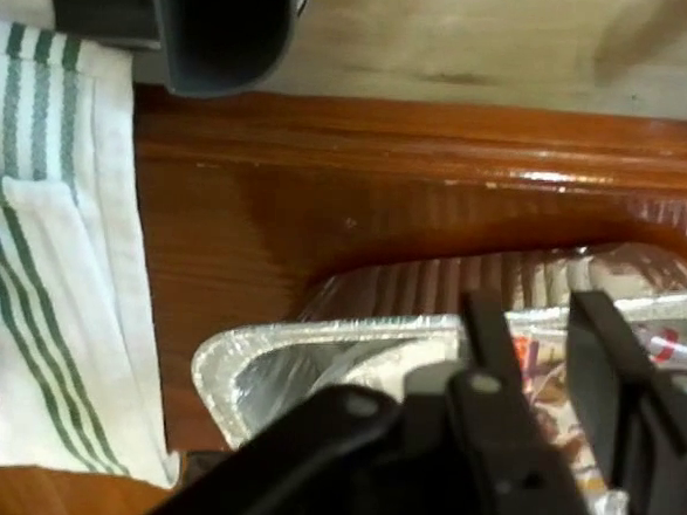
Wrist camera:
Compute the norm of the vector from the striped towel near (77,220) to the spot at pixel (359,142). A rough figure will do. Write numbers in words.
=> Five inches.
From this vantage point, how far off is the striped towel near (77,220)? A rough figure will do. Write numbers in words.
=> Fifteen inches.
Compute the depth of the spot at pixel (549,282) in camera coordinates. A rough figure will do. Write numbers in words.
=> Fourteen inches.
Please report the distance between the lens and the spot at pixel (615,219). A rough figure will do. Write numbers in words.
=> Fifteen inches.
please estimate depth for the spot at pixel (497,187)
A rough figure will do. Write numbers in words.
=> Fifteen inches.
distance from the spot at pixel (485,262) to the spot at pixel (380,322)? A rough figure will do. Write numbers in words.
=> Three inches.
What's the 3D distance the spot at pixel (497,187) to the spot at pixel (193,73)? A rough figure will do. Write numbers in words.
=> Five inches.
